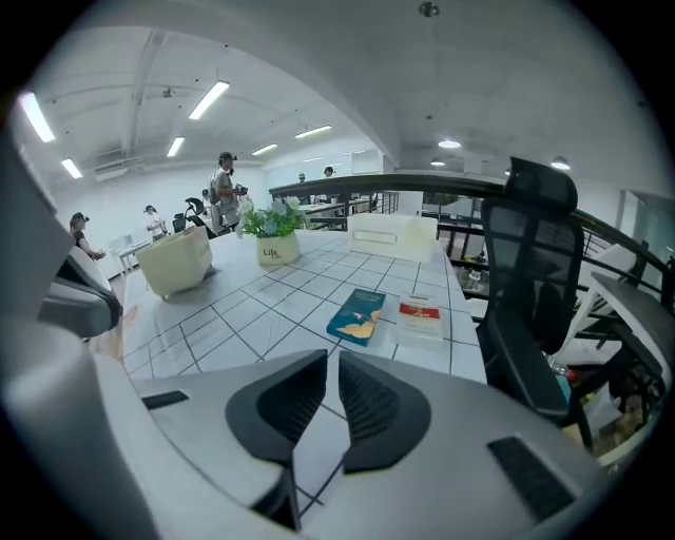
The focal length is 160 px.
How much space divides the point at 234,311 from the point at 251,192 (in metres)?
6.016

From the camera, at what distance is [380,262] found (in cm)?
39.8

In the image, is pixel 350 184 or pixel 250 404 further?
pixel 350 184

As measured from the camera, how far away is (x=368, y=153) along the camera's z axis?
393.5cm

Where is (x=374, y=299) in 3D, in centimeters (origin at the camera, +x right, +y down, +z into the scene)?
(6.3, 4.8, 24.6)

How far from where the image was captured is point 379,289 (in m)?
0.289

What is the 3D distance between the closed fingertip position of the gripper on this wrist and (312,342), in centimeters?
9.3

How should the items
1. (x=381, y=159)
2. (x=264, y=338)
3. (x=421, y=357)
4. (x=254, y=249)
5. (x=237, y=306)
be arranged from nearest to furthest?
(x=421, y=357)
(x=264, y=338)
(x=237, y=306)
(x=254, y=249)
(x=381, y=159)

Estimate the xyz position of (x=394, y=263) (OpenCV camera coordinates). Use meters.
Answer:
(0.151, -0.015, 0.389)

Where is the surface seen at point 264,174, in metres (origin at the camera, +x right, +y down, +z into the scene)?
(-2.579, -3.440, 5.029)

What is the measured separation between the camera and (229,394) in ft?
0.158

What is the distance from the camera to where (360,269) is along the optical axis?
367mm

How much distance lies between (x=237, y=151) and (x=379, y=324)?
20.727 feet

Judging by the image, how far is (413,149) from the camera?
3.881 meters

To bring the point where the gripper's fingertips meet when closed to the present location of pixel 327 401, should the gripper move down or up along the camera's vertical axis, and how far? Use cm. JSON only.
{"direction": "down", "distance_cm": 6.9}

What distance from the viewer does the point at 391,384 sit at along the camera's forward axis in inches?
2.51

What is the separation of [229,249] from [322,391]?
67.7cm

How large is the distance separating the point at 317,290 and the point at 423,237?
0.965 ft

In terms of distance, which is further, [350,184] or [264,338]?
[350,184]

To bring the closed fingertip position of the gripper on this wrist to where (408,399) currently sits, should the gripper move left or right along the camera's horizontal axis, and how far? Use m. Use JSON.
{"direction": "right", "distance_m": 0.038}

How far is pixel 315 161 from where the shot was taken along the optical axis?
4.433 m

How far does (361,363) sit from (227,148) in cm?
629.1

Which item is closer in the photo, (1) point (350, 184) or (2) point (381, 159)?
(1) point (350, 184)

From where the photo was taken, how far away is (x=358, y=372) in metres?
0.082

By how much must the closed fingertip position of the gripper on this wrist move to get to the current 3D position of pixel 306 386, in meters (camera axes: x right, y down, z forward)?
(-0.010, 0.015, -0.027)

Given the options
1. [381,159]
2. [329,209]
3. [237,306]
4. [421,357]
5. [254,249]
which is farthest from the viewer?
[381,159]

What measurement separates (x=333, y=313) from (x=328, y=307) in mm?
18
